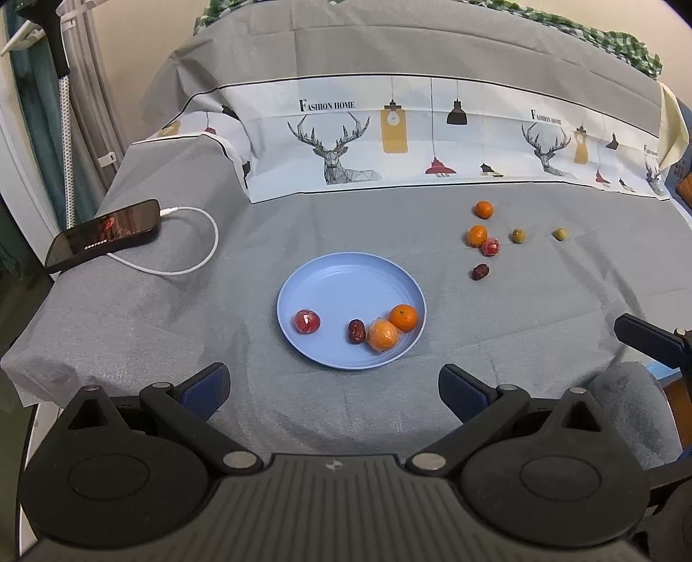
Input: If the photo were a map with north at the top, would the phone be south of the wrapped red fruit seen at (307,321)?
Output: no
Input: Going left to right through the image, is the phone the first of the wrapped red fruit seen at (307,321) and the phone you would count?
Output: yes
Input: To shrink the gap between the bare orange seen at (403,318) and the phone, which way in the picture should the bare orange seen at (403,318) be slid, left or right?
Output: left
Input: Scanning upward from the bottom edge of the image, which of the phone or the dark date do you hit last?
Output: the phone
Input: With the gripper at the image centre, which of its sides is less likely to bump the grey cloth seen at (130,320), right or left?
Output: right
